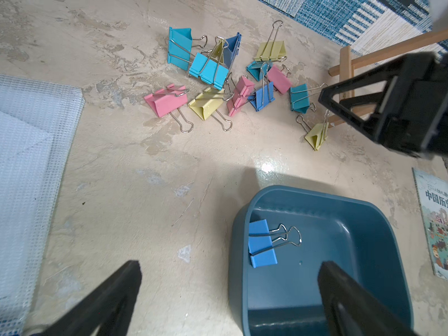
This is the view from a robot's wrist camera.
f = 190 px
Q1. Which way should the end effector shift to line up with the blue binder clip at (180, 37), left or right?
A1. left

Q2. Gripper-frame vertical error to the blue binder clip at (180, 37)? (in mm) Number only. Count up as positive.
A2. 114

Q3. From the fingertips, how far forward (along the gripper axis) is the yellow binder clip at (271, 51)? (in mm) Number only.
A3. 324

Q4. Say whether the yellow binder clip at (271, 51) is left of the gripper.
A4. no

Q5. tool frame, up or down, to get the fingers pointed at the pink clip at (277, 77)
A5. up

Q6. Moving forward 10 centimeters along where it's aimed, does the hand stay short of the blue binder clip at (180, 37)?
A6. yes

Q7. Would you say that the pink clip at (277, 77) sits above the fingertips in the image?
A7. yes

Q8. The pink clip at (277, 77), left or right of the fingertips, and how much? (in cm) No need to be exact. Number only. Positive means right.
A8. 8

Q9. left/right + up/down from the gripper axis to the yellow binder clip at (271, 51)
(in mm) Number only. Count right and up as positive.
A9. (71, 102)

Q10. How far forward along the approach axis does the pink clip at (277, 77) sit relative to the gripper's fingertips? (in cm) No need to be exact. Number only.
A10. 32

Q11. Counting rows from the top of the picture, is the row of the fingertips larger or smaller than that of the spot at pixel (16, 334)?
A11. smaller

